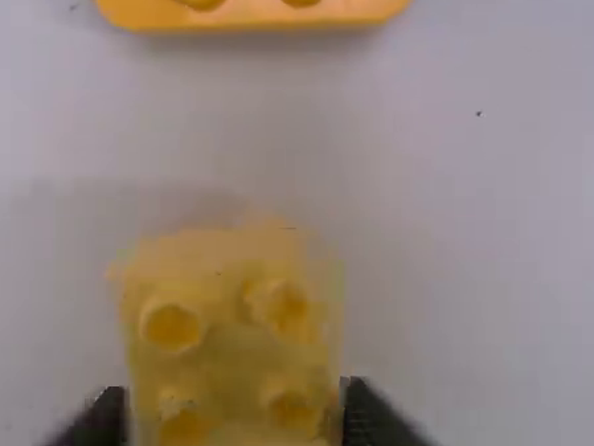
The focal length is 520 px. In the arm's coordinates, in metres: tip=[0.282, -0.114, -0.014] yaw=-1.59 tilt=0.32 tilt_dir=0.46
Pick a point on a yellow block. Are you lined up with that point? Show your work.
Yellow block: at (229, 356)
Spot straight below the gripper: (236, 409)
Offset right in the image: about 0.001 m
Offset up in the image: about 0.015 m
Image right, in the arm's axes = (cos(yaw), sin(yaw)) = (cos(-1.59), sin(-1.59)) = (-0.019, -1.000)
Image up, in the arm's axes = (-sin(yaw), cos(yaw)) = (1.000, -0.019)
Move = offset right * image right + offset up * image up = 0.001 * (-0.019, -1.000) + 0.015 * (1.000, -0.019) = (0.015, -0.001) m
New position = tip + move = (0.282, -0.114) + (0.015, -0.001) = (0.297, -0.115) m
Distance to move = sqrt(0.015^2 + (-0.001)^2) = 0.015 m
Lined up (within 0.02 m)? 0.015 < 0.02, so yes
